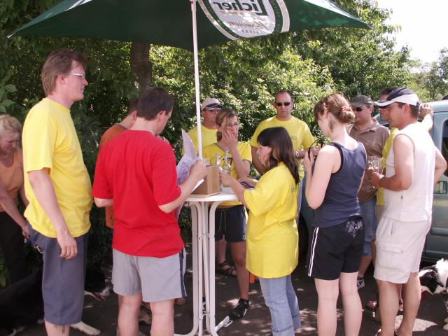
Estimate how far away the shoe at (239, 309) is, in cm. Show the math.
Opposite edges: (247, 299), (233, 320)
Actual size parallel to the image plane ≈ 20.9 cm
Size in the image = √((247 - 233)² + (320 - 299)²) = 25 px
Focal length ≈ 450 px
Distance from the camera = focal length × actual size / size in the image = 450 × 20.9 / 25 = 376.2 cm
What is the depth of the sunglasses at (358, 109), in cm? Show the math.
Opposite edges: (352, 109), (363, 109)
Actual size parallel to the image plane ≈ 9.6 cm
Size in the image = 363 - 352 = 11 px
Distance from the camera = focal length × actual size / size in the image = 450 × 9.6 / 11 = 392.7 cm
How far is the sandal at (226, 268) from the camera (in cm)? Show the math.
Opposite edges: (216, 265), (235, 272)
Actual size parallel to the image plane ≈ 22.2 cm
Size in the image = √((235 - 216)² + (272 - 265)²) = 20 px
Distance from the camera = focal length × actual size / size in the image = 450 × 22.2 / 20 = 499.5 cm
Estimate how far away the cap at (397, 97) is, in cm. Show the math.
Opposite edges: (374, 102), (419, 100)
Actual size parallel to the image plane ≈ 29.3 cm
Size in the image = √((419 - 374)² + (102 - 100)²) = 45 px
Distance from the camera = focal length × actual size / size in the image = 450 × 29.3 / 45 = 293.0 cm
